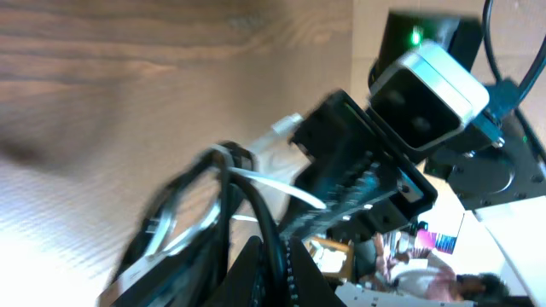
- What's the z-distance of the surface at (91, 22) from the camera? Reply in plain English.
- It's 0.229m away.
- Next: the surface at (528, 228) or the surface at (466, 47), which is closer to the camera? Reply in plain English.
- The surface at (466, 47), I think.
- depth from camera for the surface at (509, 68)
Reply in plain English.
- It's 0.649m away.
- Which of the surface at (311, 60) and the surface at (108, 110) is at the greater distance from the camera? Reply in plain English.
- The farther one is the surface at (311, 60).
